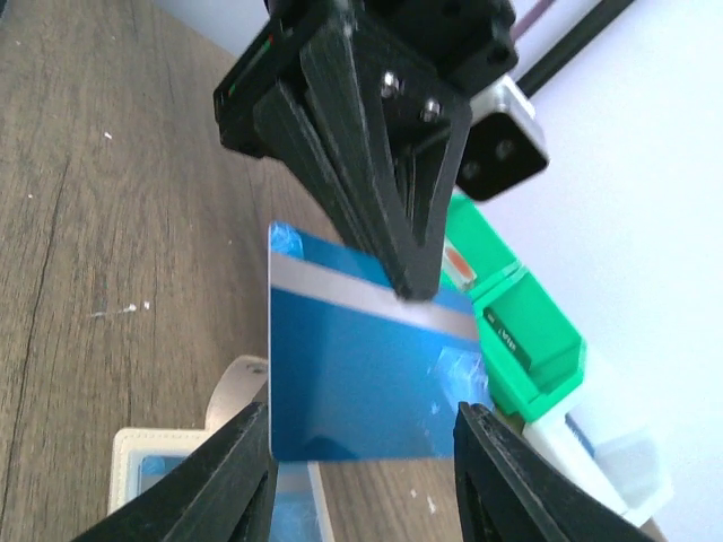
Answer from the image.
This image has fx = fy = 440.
Query: 24cm: is the card at <362, 361> farther than that from the camera? Reply YES or NO.
Result: NO
Query: What is the depth value of the surface at <501, 76> (centimetres)? Digits only.
Result: 15.6
Query: What is the depth value of the surface at <60, 188> (centimetres)? Digits only.
Result: 24.2
